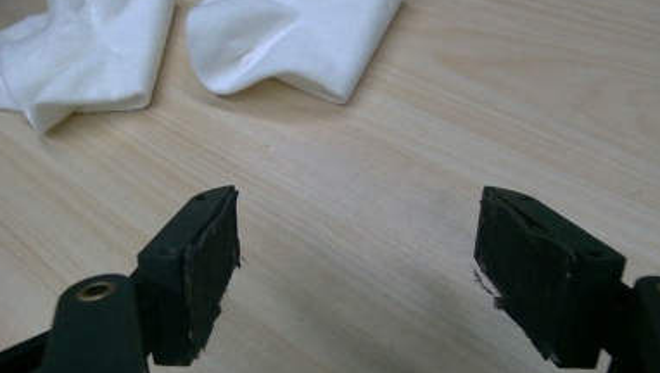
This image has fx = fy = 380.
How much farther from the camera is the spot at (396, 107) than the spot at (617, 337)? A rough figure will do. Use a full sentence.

The spot at (396, 107) is more remote from the camera than the spot at (617, 337) by 10 cm.

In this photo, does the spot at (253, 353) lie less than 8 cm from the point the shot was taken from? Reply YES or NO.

NO

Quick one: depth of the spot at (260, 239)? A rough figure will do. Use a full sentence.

Relative to the camera, the spot at (260, 239) sits at a depth of 13 cm.

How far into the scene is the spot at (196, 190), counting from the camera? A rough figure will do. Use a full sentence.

The scene depth at the spot at (196, 190) is 15 cm.

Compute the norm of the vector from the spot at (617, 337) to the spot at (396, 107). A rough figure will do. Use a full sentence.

Going straight from the spot at (617, 337) to the spot at (396, 107) covers 11 cm.

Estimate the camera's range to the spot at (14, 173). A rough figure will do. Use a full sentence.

The distance between the camera and the spot at (14, 173) comes out to 16 cm.

